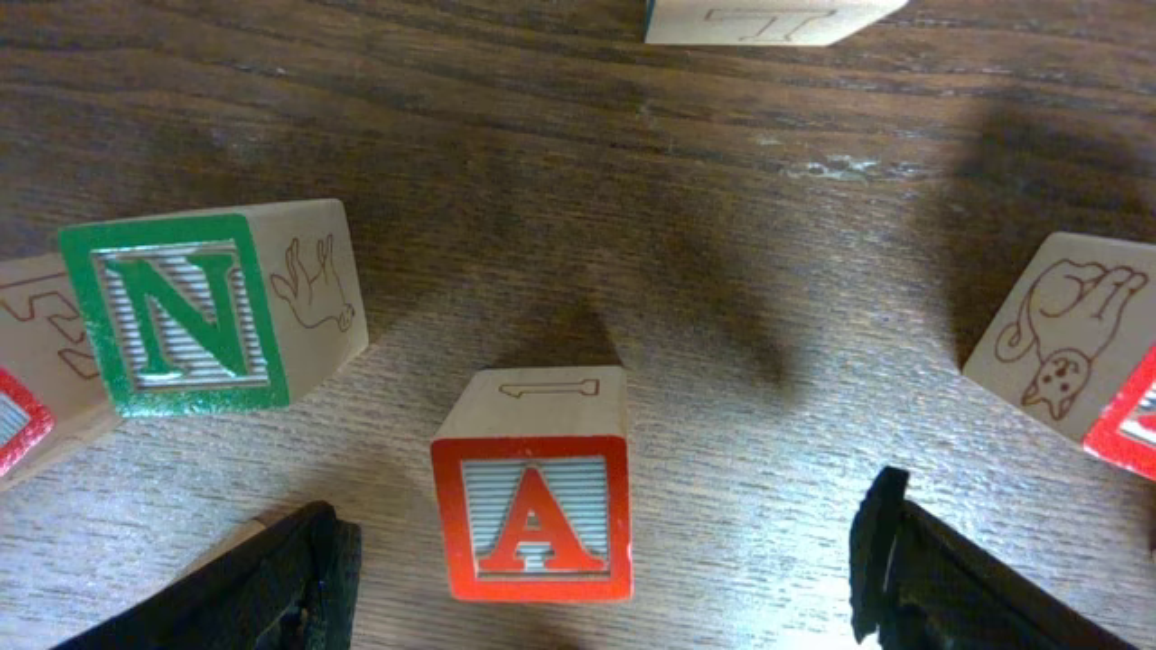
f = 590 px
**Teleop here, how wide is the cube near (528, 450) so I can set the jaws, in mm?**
30

